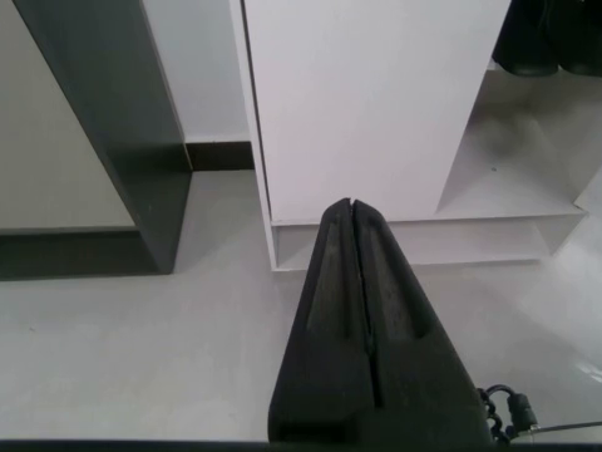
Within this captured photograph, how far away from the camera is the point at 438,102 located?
0.436 meters

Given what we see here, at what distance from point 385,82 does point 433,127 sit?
85 millimetres

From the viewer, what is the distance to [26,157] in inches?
19.04

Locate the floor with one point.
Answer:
(80, 339)

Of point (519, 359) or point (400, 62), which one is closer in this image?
point (400, 62)

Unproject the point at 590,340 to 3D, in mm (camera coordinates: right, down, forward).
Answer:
(441, 175, 600)

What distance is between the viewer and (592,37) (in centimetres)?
46.1

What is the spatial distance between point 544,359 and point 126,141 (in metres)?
0.665

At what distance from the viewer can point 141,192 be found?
58.2cm

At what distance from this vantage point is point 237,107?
2.415 ft

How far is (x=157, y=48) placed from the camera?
657mm

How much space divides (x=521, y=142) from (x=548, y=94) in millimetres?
89

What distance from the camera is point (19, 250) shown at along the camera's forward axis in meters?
0.695

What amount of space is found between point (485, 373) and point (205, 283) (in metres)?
0.453

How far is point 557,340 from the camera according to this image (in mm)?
602

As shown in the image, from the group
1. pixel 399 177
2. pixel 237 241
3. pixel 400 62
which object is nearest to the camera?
pixel 400 62

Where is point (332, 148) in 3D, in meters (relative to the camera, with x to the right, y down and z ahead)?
(0.038, -0.090, 0.482)

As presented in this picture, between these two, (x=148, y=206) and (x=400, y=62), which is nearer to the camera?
(x=400, y=62)
